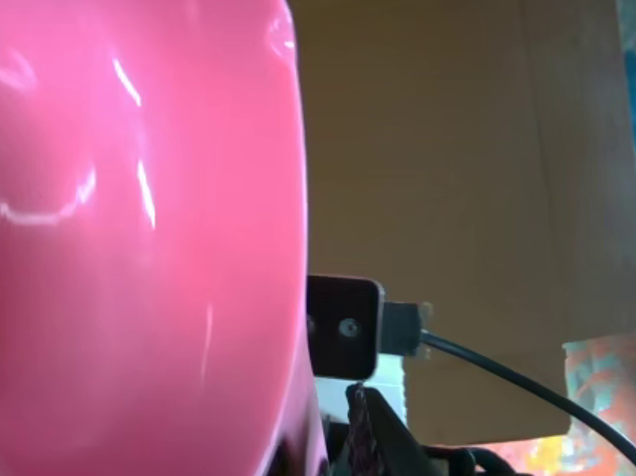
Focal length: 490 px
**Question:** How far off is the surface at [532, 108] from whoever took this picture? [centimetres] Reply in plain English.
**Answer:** The depth of the surface at [532, 108] is 68.6 centimetres.

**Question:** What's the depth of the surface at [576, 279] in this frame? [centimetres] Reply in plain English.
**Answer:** From the lens, the surface at [576, 279] is about 72.8 centimetres away.

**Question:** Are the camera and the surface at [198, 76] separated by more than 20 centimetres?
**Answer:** No

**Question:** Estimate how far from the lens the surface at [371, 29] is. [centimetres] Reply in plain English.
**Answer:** Along the camera's viewing axis, the surface at [371, 29] is 70.0 centimetres out.

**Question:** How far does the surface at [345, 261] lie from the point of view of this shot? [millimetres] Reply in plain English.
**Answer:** Seen from the camera, the surface at [345, 261] lies at a depth of 760 millimetres.

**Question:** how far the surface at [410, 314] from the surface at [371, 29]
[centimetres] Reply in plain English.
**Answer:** From the surface at [410, 314] to the surface at [371, 29] it is 59.6 centimetres.

